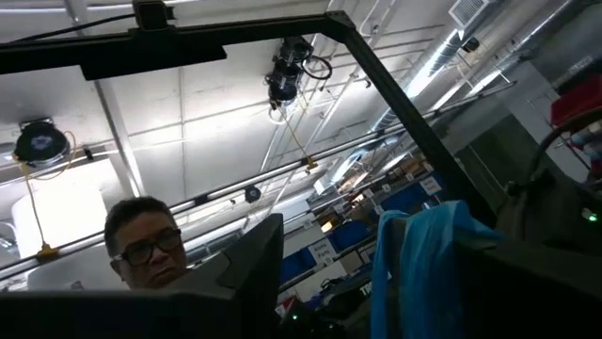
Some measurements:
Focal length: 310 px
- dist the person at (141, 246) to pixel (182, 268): 108 mm
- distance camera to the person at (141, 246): 695 mm
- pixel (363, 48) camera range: 720 mm
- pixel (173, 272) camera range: 715 mm
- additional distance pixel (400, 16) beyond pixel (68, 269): 1017 mm
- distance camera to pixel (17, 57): 454 mm
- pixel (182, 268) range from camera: 734 mm
